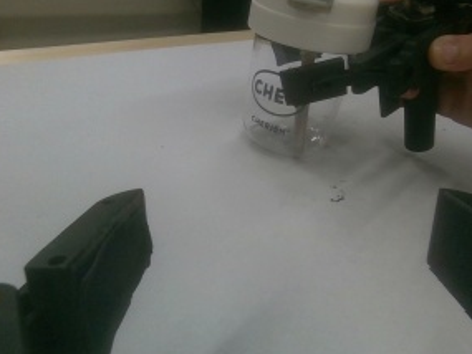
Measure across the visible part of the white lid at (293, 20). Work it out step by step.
Real span ≈ 7.7 cm
Opposite edges: (249, 20), (375, 20)
Span in pixels = 375 - 249 = 126 px
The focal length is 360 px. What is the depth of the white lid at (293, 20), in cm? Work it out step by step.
Depth = focal length × real span / span in pixels = 360 × 7.7 / 126 = 22.0 cm
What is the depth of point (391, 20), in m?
0.243
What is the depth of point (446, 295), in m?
0.194
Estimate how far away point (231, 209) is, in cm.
22.3
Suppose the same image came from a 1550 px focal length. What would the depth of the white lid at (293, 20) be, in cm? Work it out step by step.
Depth = focal length × real span / span in pixels = 1550 × 7.7 / 126 = 94.7 cm
